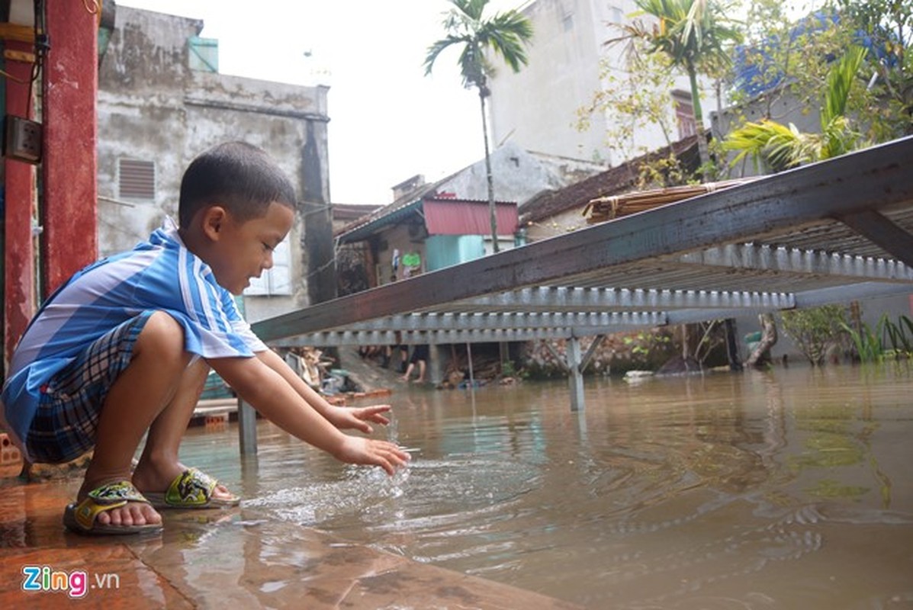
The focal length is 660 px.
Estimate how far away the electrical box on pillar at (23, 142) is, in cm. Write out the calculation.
Endpoints: (23, 117), (23, 161)
Physical size ~ 19.5 cm
Size in pixels = 161 - 117 = 44 px
Distance = focal length * physical size / size in pixels = 660 * 19.5 / 44 = 292.5 cm
